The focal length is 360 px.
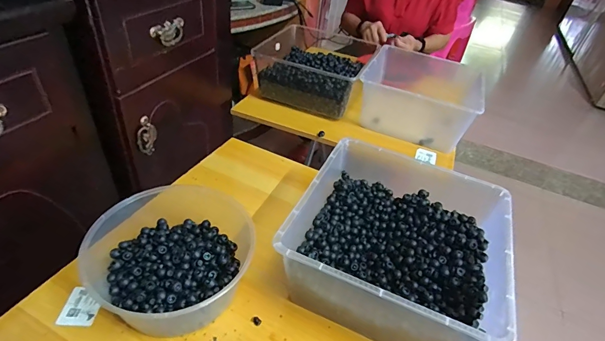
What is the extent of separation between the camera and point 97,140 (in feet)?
2.233

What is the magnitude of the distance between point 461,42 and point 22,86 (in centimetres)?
216.5

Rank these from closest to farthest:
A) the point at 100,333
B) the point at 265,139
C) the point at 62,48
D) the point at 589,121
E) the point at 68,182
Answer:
the point at 100,333
the point at 62,48
the point at 68,182
the point at 265,139
the point at 589,121

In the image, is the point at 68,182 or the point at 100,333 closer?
the point at 100,333

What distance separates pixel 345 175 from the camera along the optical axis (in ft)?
2.227

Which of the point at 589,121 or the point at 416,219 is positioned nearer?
the point at 416,219

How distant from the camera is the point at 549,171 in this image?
1.617 metres

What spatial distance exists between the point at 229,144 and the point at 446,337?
1.928 feet

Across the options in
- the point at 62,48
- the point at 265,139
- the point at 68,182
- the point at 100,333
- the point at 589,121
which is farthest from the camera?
the point at 589,121

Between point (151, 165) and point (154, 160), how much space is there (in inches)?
0.56

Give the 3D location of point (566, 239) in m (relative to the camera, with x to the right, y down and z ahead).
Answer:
(1.030, 0.269, 1.386)

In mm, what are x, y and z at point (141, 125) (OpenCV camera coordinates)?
(-324, -90, 717)

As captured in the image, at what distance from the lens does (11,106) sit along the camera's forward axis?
516 mm

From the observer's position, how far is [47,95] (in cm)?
56.0

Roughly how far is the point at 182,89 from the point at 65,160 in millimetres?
278

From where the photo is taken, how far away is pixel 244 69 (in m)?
1.639

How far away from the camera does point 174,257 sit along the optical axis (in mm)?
538

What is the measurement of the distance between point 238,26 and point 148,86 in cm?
71.6

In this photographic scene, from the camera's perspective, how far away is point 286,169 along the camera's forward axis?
2.600 ft

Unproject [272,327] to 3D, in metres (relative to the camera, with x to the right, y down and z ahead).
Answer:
(-0.044, 0.228, 0.516)

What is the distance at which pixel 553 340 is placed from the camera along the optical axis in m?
1.027

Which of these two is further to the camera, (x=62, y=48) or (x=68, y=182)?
(x=68, y=182)

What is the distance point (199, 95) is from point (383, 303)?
644 millimetres
